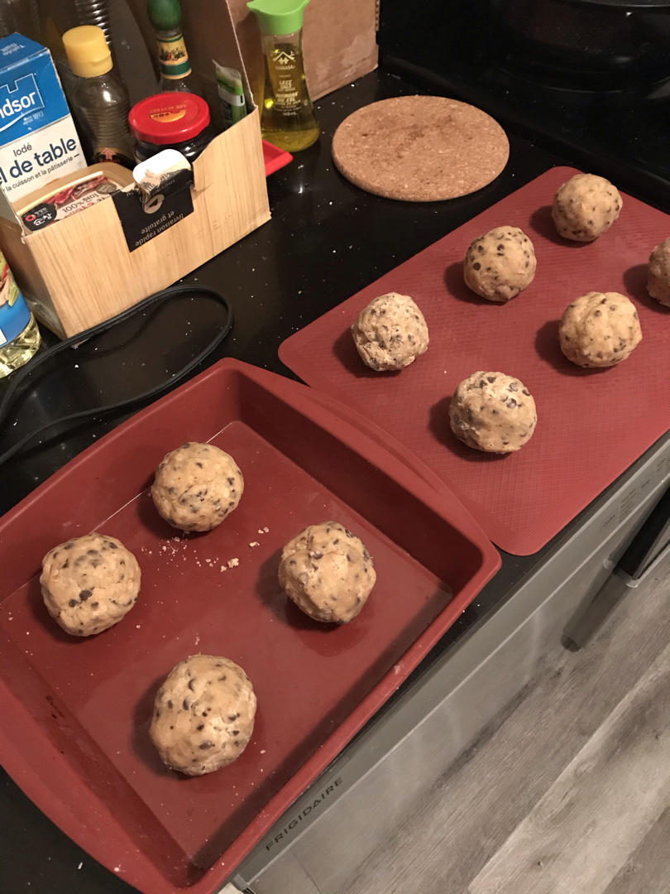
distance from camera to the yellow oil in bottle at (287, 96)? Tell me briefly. 99.5 centimetres from the camera.
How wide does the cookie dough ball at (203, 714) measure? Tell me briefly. It's about 7.0 centimetres across.
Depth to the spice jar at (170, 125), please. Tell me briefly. Around 84.8 centimetres.
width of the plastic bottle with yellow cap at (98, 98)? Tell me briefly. 5.3 centimetres or so.
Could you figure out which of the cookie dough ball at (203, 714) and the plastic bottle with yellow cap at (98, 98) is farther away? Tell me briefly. The plastic bottle with yellow cap is the more distant one.
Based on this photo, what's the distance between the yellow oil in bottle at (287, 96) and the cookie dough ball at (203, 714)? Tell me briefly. roughly 62.9 centimetres
